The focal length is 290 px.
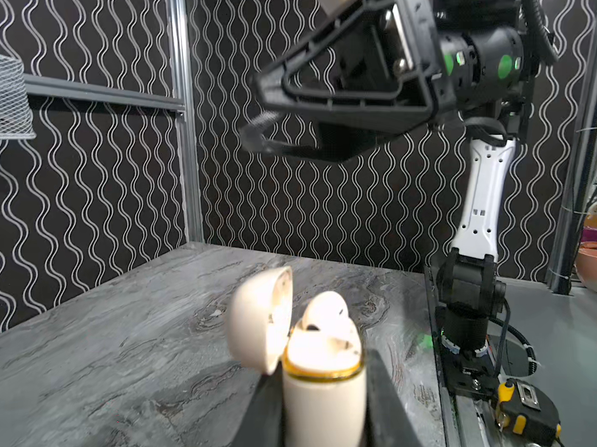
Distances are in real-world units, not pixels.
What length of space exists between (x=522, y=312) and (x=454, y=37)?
22.66 inches

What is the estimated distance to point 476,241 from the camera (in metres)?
0.40

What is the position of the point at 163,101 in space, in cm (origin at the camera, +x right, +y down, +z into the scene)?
(-36.7, -32.0, 81.8)

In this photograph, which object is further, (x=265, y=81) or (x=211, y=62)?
(x=211, y=62)

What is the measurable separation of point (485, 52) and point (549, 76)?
574 millimetres

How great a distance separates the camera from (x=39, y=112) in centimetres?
60.0

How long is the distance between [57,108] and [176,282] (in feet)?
1.36

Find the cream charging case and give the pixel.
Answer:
(324,406)

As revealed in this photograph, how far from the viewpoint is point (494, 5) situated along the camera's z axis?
0.17m

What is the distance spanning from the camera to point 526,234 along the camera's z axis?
631 mm

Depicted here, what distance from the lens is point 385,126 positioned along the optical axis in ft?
0.44

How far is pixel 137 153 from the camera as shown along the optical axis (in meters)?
0.80

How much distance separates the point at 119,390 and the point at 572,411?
23.41 inches

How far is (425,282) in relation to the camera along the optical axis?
66.3cm

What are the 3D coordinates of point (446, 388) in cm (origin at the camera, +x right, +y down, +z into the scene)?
(20.8, 21.4, 38.8)

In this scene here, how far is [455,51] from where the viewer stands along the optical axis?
16.9 centimetres

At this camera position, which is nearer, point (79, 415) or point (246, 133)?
point (246, 133)

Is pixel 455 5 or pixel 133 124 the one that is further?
pixel 133 124
